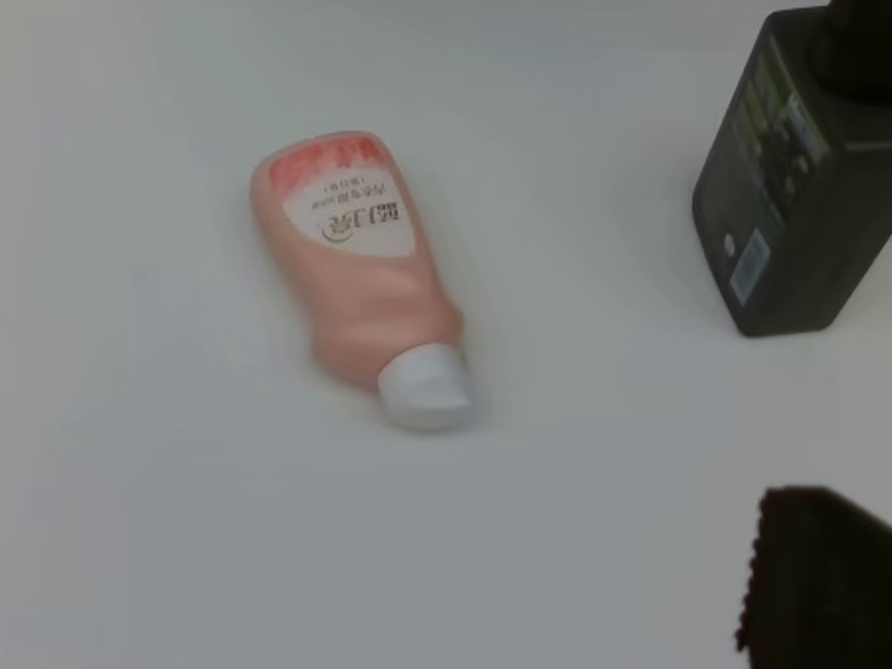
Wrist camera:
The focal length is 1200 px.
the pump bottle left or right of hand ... right
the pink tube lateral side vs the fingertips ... right
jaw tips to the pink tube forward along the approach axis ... 10 inches
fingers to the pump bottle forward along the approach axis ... 9 inches
